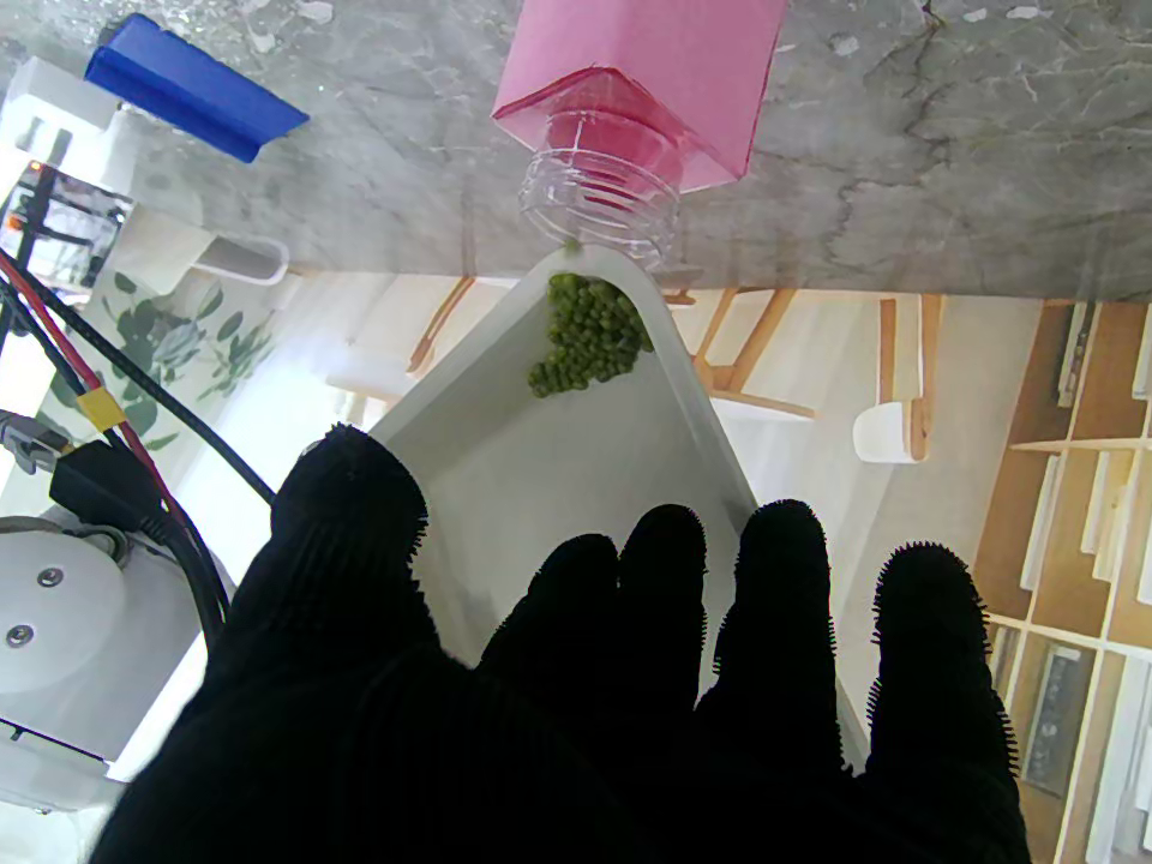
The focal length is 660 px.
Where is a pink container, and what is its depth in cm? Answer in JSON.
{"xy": [636, 73], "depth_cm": 16.1}
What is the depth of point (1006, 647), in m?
0.366
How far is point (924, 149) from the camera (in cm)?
32.4
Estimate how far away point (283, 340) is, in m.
0.940
